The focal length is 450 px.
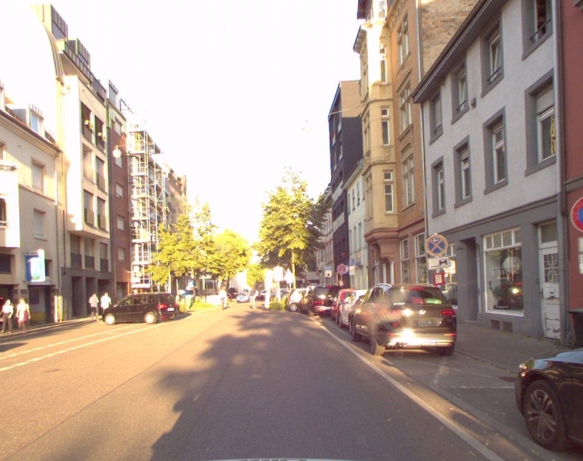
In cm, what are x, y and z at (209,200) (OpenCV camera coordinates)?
(-813, -276, 4391)

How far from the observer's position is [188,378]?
7.71m

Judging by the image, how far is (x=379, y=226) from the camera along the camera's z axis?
24976 millimetres

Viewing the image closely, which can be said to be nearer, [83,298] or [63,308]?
[63,308]

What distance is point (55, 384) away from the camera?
7508 mm

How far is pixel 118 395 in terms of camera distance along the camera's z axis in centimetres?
648

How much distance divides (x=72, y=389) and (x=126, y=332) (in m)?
12.5

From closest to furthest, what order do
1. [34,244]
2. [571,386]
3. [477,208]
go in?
[571,386], [477,208], [34,244]

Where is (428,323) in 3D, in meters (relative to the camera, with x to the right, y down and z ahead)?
(2.93, 1.99, 9.75)

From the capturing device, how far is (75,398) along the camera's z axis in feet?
20.8

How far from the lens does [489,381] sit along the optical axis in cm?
746

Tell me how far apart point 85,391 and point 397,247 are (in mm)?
20504

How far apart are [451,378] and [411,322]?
220 centimetres

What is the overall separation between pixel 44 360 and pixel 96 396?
5.83m

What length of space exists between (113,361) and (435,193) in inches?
575

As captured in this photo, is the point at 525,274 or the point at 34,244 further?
the point at 34,244

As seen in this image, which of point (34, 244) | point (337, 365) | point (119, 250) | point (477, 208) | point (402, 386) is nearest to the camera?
point (402, 386)

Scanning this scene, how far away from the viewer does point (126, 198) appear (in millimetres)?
40909

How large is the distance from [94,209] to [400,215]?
20495mm

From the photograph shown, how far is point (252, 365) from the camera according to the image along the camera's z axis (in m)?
9.00

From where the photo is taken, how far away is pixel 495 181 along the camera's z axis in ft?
48.9

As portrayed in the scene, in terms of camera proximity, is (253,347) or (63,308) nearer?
(253,347)

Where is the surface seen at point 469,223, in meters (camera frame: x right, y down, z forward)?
(6.06, -0.15, 15.99)
